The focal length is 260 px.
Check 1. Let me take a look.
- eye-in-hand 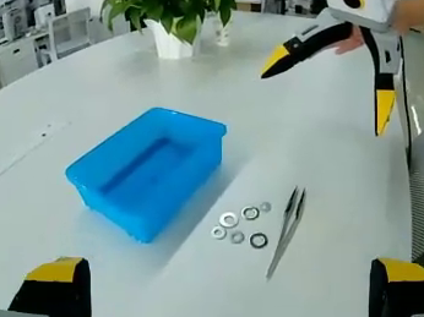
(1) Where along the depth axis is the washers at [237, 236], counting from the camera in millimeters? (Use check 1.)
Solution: 249 mm
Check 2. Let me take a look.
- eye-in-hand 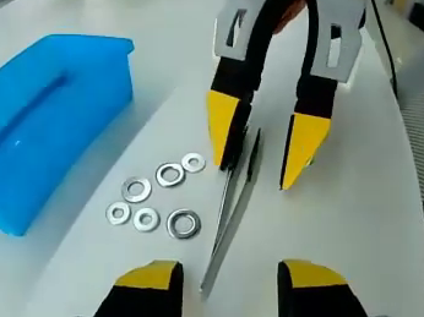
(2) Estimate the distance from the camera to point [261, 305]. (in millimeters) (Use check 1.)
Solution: 190 mm
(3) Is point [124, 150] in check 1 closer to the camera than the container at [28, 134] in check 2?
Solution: No
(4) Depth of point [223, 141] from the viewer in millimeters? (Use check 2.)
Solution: 156 mm
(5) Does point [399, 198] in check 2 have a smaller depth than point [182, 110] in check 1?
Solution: Yes
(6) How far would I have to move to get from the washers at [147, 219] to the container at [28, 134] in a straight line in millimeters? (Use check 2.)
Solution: 86 mm
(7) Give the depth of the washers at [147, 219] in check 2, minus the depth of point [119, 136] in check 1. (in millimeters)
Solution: -170 mm
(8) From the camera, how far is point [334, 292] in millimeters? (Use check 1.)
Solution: 189 mm
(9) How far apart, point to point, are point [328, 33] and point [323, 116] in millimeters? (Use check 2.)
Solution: 48 mm
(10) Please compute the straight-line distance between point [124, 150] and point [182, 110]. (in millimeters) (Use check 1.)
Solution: 163 mm
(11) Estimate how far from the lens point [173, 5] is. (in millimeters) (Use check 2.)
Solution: 395 mm
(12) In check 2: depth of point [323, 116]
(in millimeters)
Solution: 129 mm
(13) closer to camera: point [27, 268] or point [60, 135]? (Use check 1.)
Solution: Point [27, 268]
